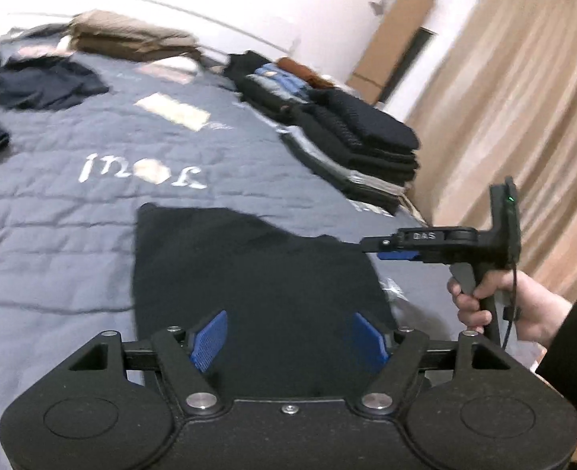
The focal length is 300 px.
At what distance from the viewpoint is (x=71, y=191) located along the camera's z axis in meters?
0.296

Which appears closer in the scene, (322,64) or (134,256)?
(134,256)

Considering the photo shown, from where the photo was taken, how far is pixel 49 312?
180mm

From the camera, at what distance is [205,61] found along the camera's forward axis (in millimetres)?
1385

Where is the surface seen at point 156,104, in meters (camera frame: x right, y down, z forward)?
(-0.356, -0.353, 0.694)

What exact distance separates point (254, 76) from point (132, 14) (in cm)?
81.1

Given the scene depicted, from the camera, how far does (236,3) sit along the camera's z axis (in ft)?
4.237

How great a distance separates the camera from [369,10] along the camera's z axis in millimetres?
1691

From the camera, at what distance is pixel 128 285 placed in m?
0.247

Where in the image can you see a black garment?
(258, 294)

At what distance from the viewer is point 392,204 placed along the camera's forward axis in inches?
33.37

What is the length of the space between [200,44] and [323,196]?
131.9 centimetres

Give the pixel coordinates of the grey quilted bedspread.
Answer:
(62, 234)

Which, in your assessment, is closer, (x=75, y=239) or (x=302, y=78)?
(x=75, y=239)

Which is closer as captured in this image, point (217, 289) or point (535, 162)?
point (217, 289)

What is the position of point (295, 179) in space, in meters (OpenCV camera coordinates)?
(0.016, -0.124, 0.659)

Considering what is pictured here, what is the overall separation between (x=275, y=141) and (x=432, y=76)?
1.321m

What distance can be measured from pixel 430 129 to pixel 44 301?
181.1cm

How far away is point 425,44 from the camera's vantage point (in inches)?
61.45
